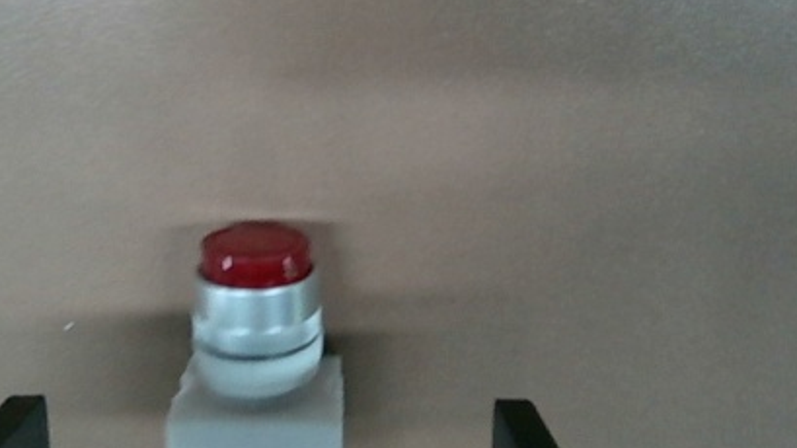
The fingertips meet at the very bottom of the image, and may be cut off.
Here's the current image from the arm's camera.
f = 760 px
| estimated depth of the red button at (258, 411) | 6 in |
